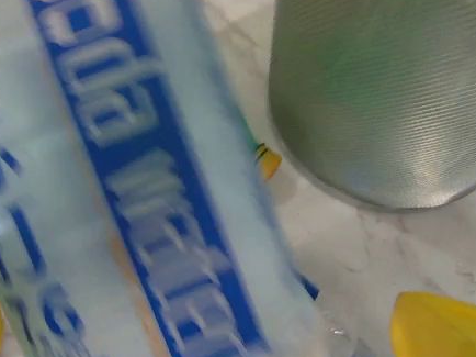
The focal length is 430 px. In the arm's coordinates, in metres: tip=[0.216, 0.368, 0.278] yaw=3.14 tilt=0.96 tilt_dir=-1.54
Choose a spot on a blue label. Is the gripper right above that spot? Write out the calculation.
Blue label: pixel (117, 154)
Spot straight below the gripper: (196, 313)
Error right in the image ≈ -0.010 m
Error up in the image ≈ 0.018 m
Image right, in the arm's axes = (cos(yaw), sin(yaw)) = (cos(3.14), sin(3.14)) = (-1.000, 0.002)
Image up, in the arm's axes = (-sin(yaw), cos(yaw)) = (-0.002, -1.000)
Move = error right × image right + error up × image up = -0.010 × (-1.000, 0.002) + 0.018 × (-0.002, -1.000) = (0.010, -0.018) m
Target = tip + move = (0.216, 0.368) + (0.010, -0.018) = (0.226, 0.350) m
Length of the move = √(0.010² + (-0.018)²) = 0.021 m
Lined up (within 0.02 m)? 0.021 ≥ 0.02, so no
